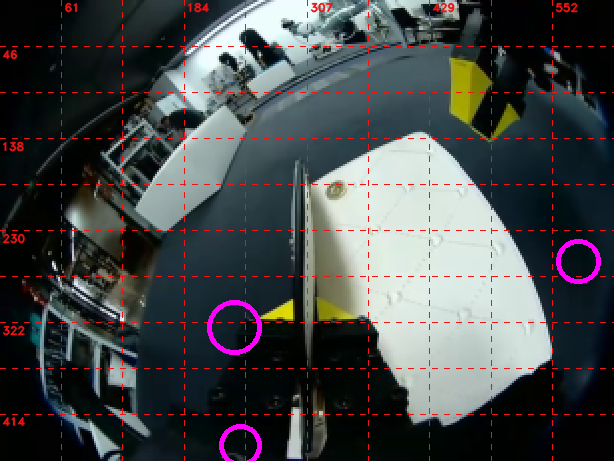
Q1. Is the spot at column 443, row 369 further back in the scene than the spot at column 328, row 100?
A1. no

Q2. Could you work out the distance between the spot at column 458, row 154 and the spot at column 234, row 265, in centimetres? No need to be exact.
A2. approx. 33cm

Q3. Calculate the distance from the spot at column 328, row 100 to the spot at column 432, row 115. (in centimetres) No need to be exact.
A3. approx. 33cm

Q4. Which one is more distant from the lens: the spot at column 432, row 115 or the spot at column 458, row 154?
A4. the spot at column 432, row 115

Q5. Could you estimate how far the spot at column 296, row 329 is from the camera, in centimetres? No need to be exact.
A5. approx. 9cm

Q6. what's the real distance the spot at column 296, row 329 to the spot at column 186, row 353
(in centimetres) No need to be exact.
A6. approx. 27cm

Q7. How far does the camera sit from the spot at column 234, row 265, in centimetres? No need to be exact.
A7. approx. 27cm

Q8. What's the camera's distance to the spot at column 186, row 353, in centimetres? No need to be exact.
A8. approx. 22cm

